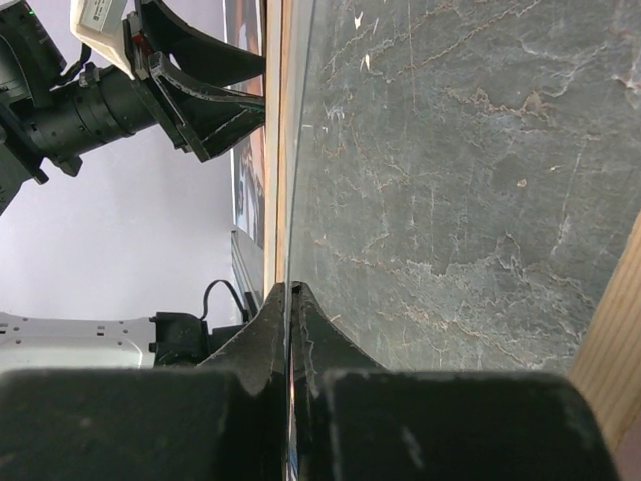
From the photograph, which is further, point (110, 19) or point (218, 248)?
point (218, 248)

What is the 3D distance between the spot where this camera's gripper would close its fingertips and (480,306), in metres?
0.066

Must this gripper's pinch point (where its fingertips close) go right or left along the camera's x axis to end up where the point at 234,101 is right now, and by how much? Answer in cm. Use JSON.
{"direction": "left", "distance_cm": 6.0}

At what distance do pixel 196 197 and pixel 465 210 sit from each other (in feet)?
2.399

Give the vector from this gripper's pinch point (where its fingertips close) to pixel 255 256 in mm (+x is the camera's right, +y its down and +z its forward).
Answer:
(-82, 5, 463)

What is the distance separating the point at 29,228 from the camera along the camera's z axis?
74.8cm

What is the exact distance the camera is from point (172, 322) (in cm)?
57.1

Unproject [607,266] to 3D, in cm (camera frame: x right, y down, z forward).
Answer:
(7.0, 0.6, 10.8)

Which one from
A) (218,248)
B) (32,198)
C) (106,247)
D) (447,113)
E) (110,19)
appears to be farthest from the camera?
(218,248)

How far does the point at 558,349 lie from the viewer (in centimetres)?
12.4

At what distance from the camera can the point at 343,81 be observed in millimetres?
255

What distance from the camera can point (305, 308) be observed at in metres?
0.115

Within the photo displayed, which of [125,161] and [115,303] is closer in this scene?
[125,161]

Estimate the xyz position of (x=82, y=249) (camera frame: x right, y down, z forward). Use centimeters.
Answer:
(-45.1, 1.6, 79.3)

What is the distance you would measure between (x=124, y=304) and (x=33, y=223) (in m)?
0.229

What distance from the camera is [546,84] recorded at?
12.1 cm

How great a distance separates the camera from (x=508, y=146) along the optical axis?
136 mm

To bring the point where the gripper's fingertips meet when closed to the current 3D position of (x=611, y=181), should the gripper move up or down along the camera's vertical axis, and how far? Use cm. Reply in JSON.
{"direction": "up", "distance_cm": 3.1}

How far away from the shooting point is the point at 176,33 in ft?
1.172

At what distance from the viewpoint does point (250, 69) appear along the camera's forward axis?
410mm

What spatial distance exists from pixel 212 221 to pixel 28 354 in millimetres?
429

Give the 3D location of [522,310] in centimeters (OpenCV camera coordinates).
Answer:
(6.2, 2.1, 13.6)

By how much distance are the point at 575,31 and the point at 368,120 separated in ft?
0.407

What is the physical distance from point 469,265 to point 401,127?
73mm

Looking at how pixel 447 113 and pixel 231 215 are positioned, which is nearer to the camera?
pixel 447 113

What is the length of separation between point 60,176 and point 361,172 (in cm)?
68.9

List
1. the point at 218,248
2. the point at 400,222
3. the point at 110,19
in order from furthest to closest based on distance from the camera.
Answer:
the point at 218,248
the point at 110,19
the point at 400,222
